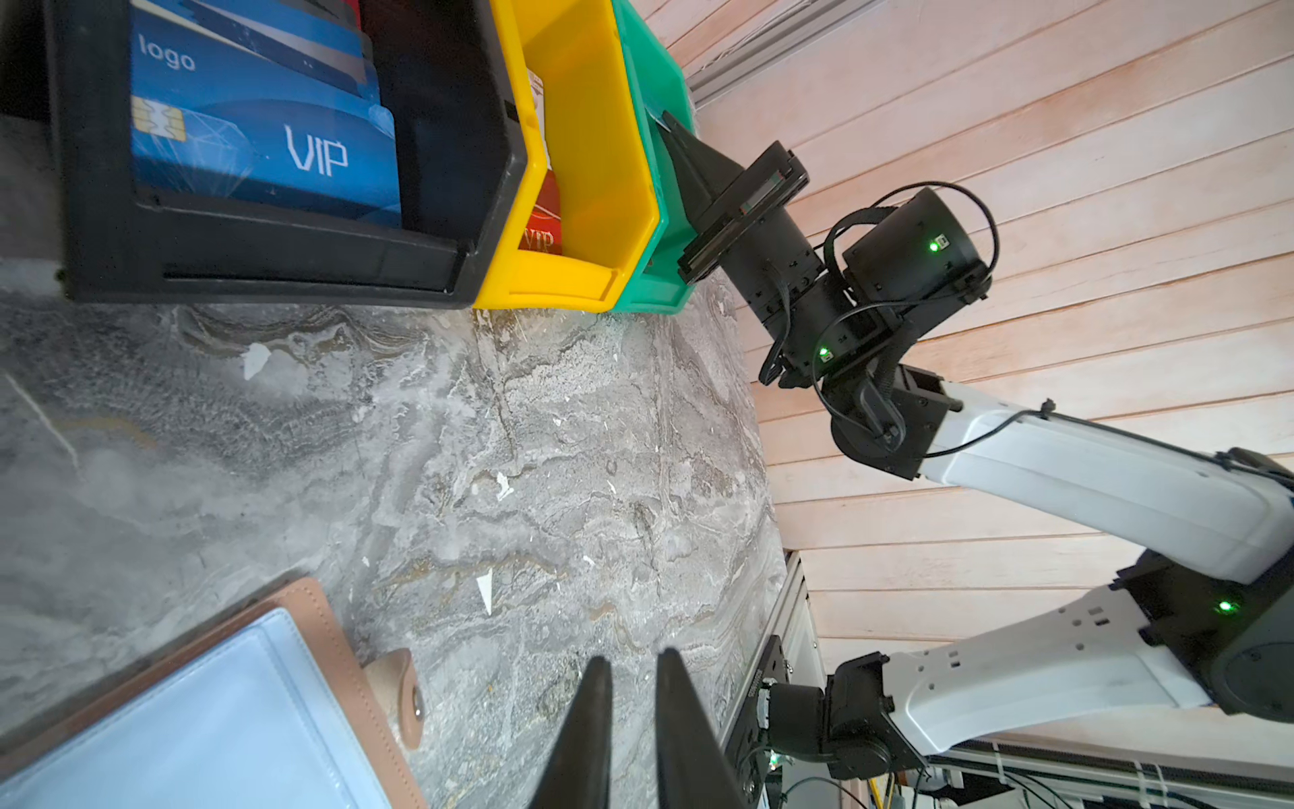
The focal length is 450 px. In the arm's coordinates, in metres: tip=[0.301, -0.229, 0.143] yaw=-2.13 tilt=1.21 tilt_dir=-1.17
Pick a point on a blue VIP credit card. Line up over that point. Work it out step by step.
Blue VIP credit card: pixel (267, 154)
Going straight down, the gripper lands at: (324, 661)
Offset right in the picture ≈ -0.065 m
Offset up in the picture ≈ 0.149 m
Picture right, in the arm's axes = (cos(yaw), sin(yaw)) = (cos(-2.13), sin(-2.13)) = (-0.531, -0.848)
Picture up, in the arm's axes = (-sin(yaw), cos(yaw)) = (0.848, -0.531)
Move = offset right × picture right + offset up × picture up = -0.065 × (-0.531, -0.848) + 0.149 × (0.848, -0.531) = (0.161, -0.024) m
Goal = tip + move = (0.301, -0.229) + (0.161, -0.024) = (0.462, -0.253) m
Distance to move = √(0.161² + (-0.024)²) = 0.163 m
Lined up already (within 0.02 m)? 0.163 ≥ 0.02, so no
